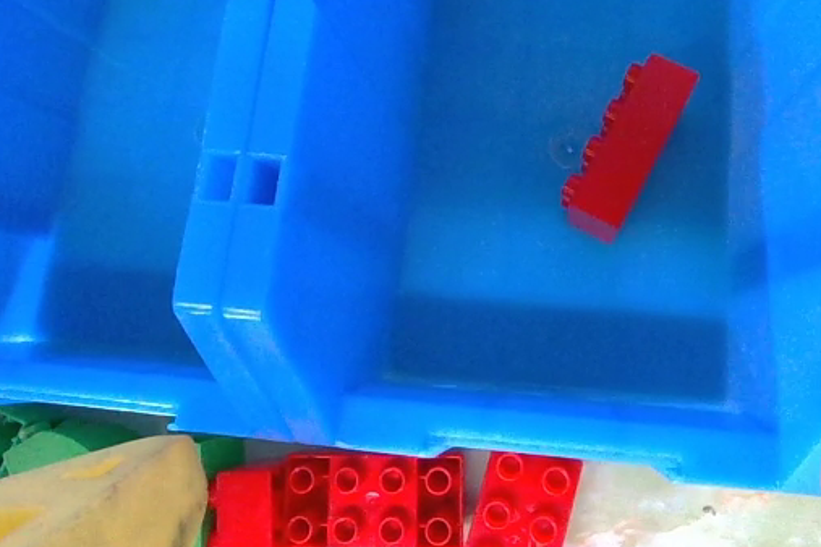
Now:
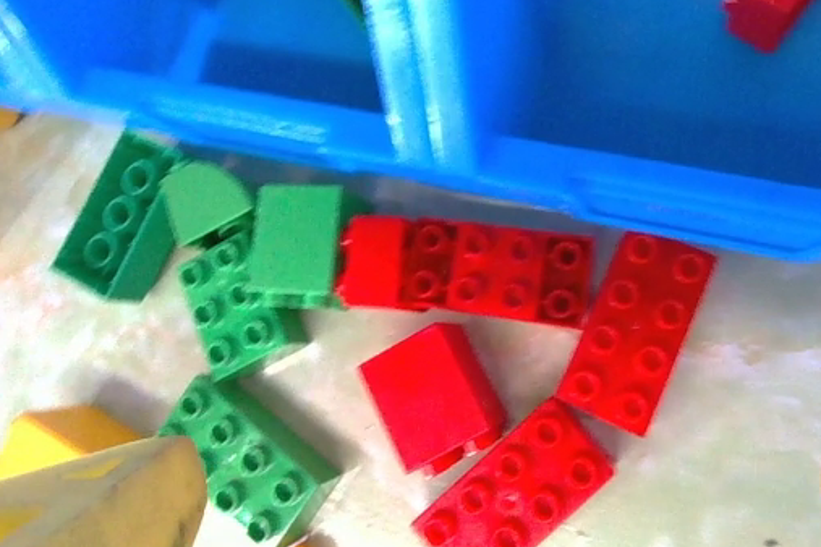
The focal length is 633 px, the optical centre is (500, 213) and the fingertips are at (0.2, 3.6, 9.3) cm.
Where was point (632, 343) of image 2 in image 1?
out of view
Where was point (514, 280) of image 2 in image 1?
[390, 512]
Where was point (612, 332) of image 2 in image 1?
out of view
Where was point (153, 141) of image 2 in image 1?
out of view
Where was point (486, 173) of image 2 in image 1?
[344, 438]
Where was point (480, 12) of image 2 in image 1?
[312, 310]
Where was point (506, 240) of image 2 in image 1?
[377, 471]
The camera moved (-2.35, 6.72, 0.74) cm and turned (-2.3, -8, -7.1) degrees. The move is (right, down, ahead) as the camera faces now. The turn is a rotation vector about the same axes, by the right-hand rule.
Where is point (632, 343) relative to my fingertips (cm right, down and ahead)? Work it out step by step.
In image 1: out of view, so can't triangulate
Depth ~ 20.4 cm
Right of the camera = (x - centre x) * depth / focal length = (632 - 500) * 20.4 / 633 = 4.3 cm
Down from the camera = (y - centre y) * depth / focal length = (343 - 213) * 20.4 / 633 = 4.2 cm
Offset = (right, down, depth) - fingertips = (4.3, 4.2, 20.4) - (0.2, 3.6, 9.3) = (4.1, 0.6, 11.1) cm
Between the fingers? no
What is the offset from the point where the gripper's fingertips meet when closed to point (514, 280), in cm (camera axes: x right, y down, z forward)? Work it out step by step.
In image 1: (390, 512)
Lens distortion: small
With the camera's turn undone = (390, 512) rotated by (2.3, 8, 7.1) degrees = (447, 467)
Parallax in y = 467 - 280 = 187 px
Pixels from centre = 467 - 213 = 254 px
Depth = (focal length * move down - pixels from centre * move ahead) / parallax = (633 * 6.72 - 254 * 0.74) / 187 = (4253.76 - 187.96) / 187 = 4065.8 / 187 = 21.7 cm
Right of the camera = (x - centre x) * depth / focal length = (514 - 500) * 21.7 / 633 = 0.5 cm
Down from the camera = (y - centre y) * depth / focal length = (280 - 213) * 21.7 / 633 = 2.3 cm
Offset = (right, down, depth) - fingertips = (0.5, 2.3, 21.7) - (0.2, 3.6, 9.3) = (0.3, -1.3, 12.4) cm
Between the fingers? no
